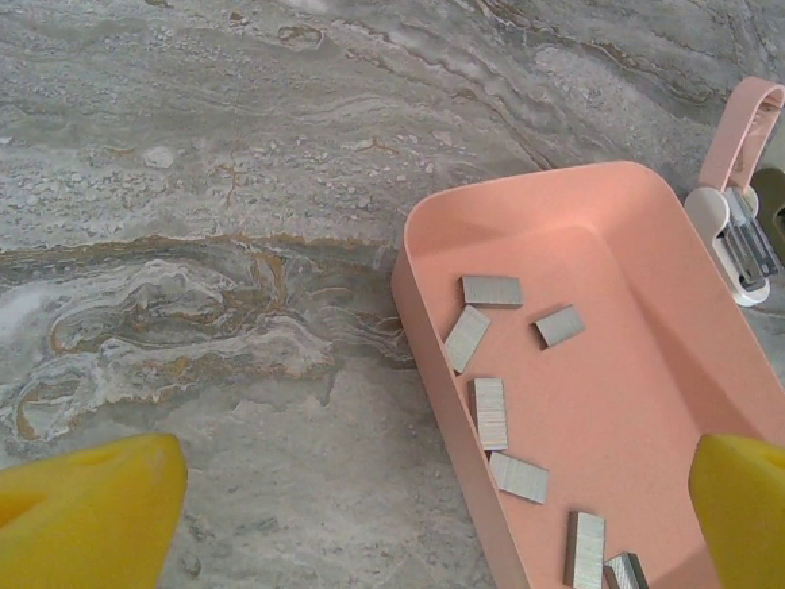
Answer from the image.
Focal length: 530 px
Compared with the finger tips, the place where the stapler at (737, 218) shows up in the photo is higher.
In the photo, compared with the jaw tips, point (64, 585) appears lower.
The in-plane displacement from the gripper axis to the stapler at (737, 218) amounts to 15.8 centimetres to the right and 2.5 centimetres down.
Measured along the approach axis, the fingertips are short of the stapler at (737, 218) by 19.3 centimetres.
